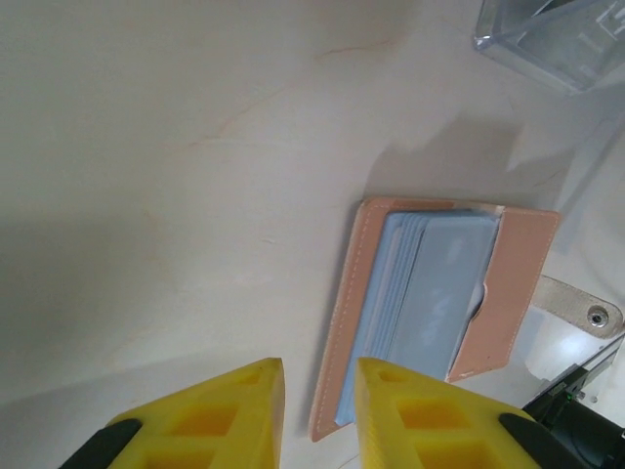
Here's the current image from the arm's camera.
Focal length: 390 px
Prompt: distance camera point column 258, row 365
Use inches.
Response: about 3.4 inches

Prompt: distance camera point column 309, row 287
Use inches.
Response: about 5.3 inches

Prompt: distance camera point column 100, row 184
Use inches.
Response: about 3.3 inches

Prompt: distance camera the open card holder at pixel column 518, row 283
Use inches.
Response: about 8.7 inches

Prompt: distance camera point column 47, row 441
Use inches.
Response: about 3.8 inches

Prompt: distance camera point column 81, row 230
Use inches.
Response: about 3.3 inches

